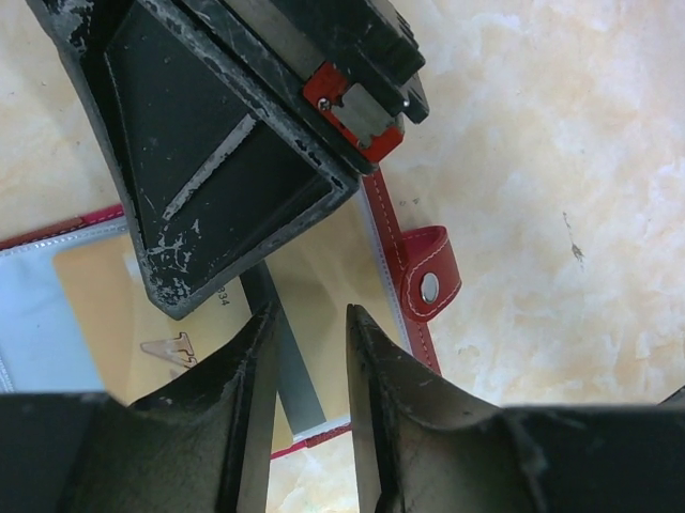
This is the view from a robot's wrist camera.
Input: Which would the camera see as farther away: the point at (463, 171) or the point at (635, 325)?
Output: The point at (635, 325)
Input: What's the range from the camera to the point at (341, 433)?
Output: 0.179 m
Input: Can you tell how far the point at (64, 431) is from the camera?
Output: 0.031 m
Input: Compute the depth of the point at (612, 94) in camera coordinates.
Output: 0.195 m
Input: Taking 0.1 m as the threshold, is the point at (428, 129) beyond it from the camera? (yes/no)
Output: Yes
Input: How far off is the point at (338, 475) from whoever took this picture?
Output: 0.180 m
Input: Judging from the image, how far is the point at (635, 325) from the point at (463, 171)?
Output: 0.107 m
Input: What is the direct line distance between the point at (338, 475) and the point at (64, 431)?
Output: 0.167 m
